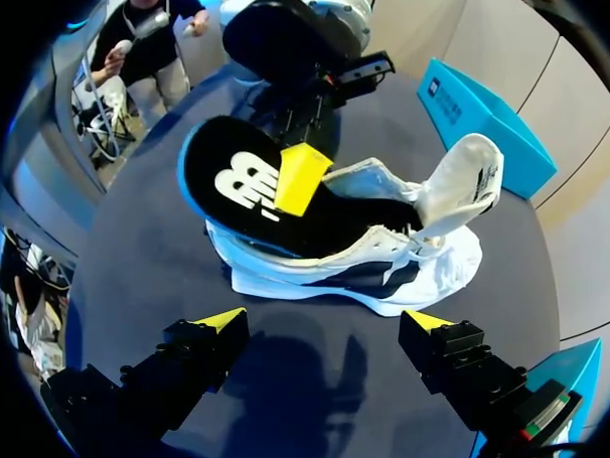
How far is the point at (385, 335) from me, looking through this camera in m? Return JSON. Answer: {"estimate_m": 0.188}
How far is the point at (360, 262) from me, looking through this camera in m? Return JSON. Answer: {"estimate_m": 0.133}
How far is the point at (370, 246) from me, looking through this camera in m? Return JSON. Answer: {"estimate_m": 0.122}
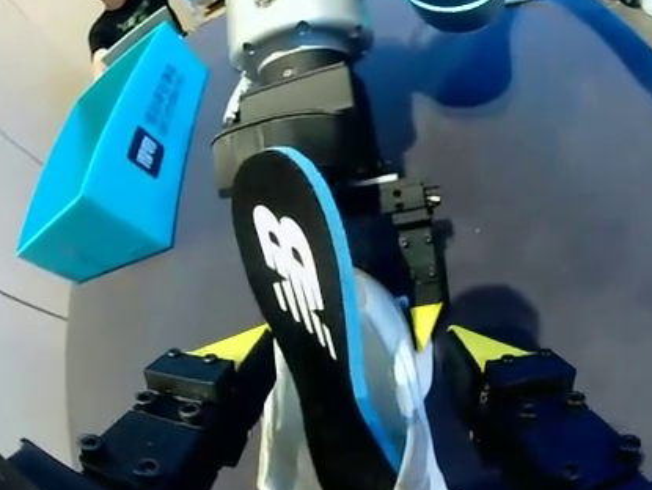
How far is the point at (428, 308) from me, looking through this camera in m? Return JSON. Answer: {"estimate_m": 0.187}
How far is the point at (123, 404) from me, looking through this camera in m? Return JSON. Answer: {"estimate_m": 0.340}
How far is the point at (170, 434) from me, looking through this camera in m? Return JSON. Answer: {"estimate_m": 0.062}
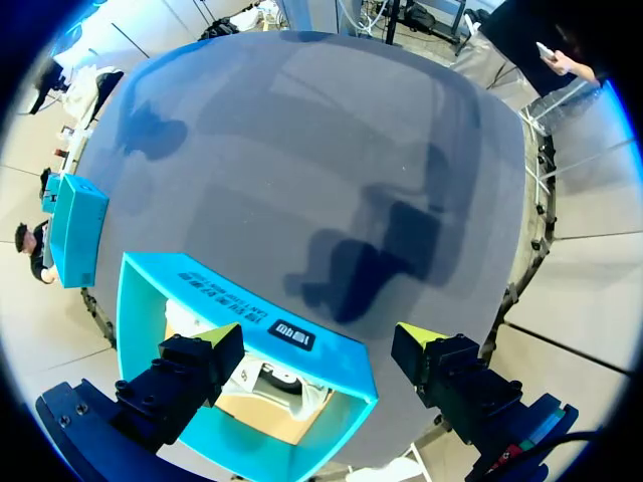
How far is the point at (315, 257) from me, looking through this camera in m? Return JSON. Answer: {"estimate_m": 0.322}
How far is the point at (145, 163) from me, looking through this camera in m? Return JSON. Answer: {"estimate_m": 0.374}
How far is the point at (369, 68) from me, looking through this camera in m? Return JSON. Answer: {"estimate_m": 0.329}
